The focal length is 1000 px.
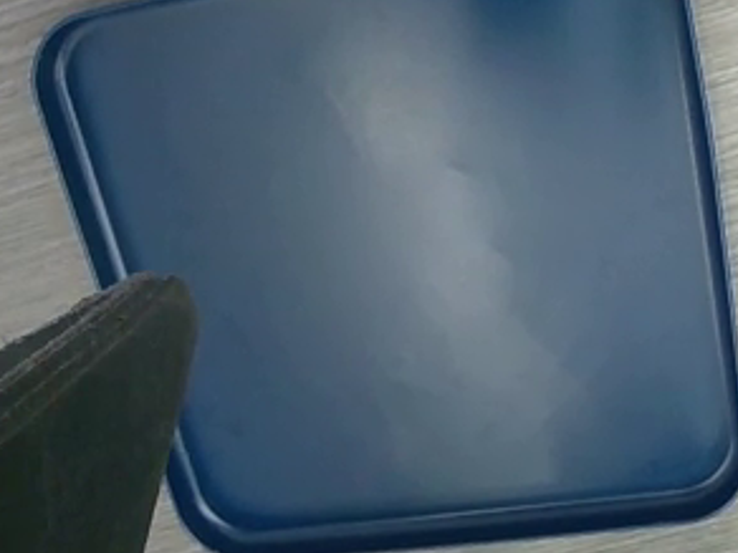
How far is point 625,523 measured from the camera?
1.022 feet

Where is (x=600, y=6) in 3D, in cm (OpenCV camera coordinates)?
(6.2, -7.2, 25.5)

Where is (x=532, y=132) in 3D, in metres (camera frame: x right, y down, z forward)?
(0.046, -0.041, 0.274)

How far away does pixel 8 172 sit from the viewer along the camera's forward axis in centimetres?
31.7

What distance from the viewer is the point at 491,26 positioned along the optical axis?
0.868 feet

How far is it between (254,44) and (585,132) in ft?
0.318

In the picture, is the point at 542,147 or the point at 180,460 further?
the point at 180,460

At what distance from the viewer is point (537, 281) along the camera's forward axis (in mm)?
293

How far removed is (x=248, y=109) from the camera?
29.1cm

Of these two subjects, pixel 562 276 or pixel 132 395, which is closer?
pixel 132 395

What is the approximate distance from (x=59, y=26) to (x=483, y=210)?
0.132 m

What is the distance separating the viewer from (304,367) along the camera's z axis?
0.323m

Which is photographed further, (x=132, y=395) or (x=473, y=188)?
(x=473, y=188)

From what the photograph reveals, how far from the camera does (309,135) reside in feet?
0.952

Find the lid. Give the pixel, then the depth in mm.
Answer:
[418, 195], 290 mm

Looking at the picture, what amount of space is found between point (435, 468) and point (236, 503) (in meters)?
0.071

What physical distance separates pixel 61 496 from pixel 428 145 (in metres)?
0.189

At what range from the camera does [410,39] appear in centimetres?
27.1
